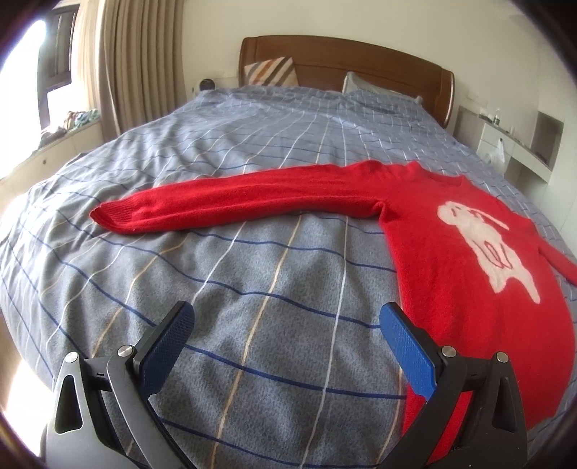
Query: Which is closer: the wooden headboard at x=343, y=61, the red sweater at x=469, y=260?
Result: The red sweater.
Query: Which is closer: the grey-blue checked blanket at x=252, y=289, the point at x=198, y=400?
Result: The point at x=198, y=400.
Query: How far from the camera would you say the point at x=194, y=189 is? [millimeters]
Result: 239 millimeters.
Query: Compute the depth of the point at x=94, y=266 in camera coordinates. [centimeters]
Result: 14.2 centimeters.
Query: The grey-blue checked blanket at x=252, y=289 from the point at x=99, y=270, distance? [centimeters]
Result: 13.8 centimeters.
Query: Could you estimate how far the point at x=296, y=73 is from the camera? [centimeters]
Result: 139.4 centimeters.
